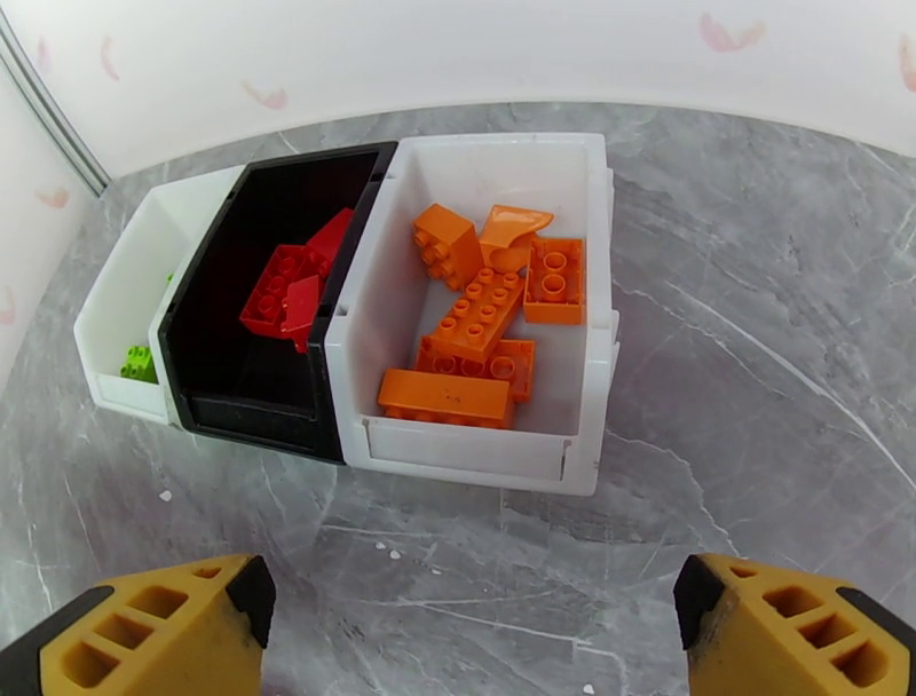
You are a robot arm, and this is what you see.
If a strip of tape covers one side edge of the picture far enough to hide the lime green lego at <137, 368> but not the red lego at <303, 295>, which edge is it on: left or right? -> left
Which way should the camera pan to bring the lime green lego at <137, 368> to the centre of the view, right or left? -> left
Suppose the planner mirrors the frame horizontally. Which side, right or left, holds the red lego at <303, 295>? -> right
